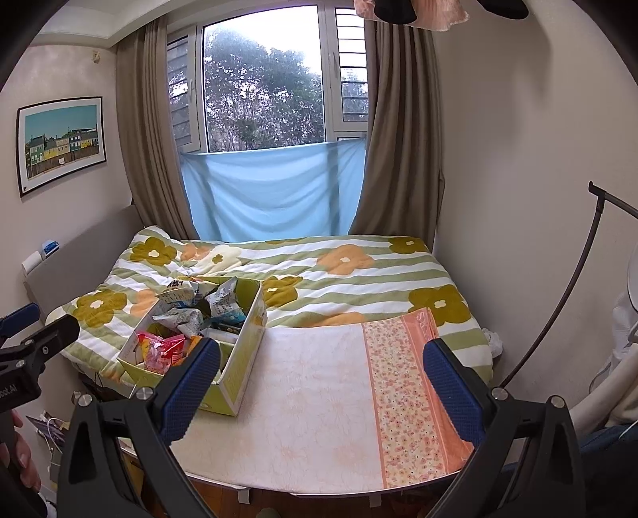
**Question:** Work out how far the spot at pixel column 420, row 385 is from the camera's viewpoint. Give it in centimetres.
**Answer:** 42

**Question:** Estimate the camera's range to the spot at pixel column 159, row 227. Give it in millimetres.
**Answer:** 1432

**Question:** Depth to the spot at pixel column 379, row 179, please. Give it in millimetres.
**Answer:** 1399

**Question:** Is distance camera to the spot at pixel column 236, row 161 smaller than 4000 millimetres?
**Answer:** Yes.

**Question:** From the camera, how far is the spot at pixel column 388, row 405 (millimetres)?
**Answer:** 395

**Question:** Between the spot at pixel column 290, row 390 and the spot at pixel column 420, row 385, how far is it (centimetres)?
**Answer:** 26

